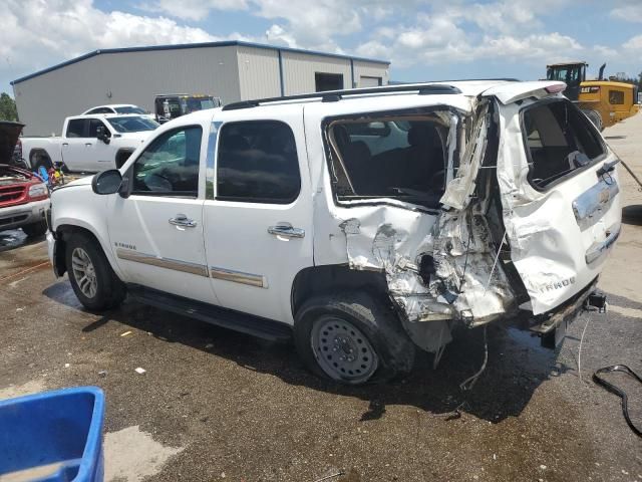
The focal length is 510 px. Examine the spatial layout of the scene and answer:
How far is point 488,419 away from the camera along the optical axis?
126 inches

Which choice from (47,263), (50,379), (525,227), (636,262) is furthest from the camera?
(47,263)

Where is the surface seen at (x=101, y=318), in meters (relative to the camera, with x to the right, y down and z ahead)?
(-2.20, 0.78, 5.14)

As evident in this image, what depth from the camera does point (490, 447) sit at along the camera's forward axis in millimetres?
2936

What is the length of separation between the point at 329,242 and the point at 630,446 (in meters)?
2.06

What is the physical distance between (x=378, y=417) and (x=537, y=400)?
1.06 m

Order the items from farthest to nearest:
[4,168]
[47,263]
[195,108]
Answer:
[195,108] → [4,168] → [47,263]

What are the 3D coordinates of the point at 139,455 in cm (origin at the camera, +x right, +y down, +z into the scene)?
(-108, 128, 306)

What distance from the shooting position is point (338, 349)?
11.6 feet

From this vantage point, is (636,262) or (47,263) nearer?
(636,262)

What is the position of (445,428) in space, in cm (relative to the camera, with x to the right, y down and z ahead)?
(76, 114, 313)

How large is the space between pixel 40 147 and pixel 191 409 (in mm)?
15517

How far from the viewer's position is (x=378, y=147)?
3859 millimetres

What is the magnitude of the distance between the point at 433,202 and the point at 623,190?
28.8ft

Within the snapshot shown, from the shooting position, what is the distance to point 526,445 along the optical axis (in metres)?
2.94

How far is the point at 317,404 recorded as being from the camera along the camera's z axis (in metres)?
3.45

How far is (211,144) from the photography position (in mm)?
3902

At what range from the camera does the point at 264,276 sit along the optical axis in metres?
3.67

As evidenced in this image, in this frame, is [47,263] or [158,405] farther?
[47,263]

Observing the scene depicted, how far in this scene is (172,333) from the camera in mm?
4730

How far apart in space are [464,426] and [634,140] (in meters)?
21.7

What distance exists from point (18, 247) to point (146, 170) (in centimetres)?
554

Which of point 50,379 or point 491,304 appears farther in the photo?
point 50,379
